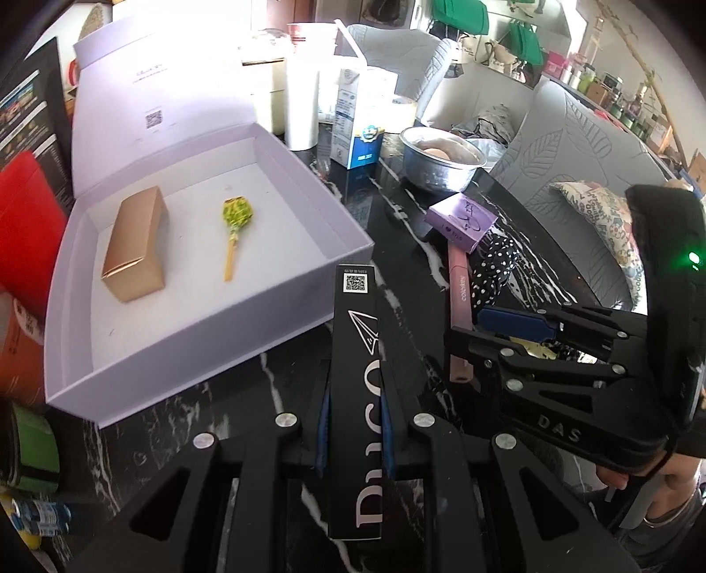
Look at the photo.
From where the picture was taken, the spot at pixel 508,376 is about 10 centimetres away.
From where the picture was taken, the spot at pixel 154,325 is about 16 centimetres away.
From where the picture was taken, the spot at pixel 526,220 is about 29 centimetres away.
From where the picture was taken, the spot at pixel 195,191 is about 24 centimetres away.
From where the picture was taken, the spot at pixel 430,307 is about 20 centimetres away.
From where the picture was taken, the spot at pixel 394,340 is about 18 centimetres away.
